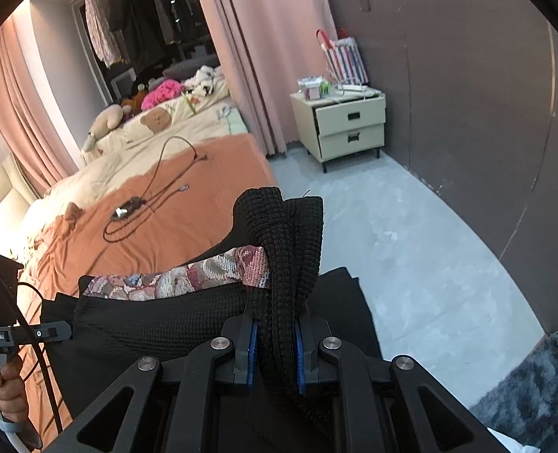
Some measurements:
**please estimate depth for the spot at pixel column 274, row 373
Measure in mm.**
88

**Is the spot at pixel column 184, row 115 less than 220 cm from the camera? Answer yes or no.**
Yes

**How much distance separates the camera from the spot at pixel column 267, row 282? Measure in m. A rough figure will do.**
0.10

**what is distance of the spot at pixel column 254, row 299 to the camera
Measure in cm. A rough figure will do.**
10

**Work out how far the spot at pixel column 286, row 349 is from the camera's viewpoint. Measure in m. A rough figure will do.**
0.09

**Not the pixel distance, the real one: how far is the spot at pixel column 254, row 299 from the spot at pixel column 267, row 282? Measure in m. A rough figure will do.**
0.01

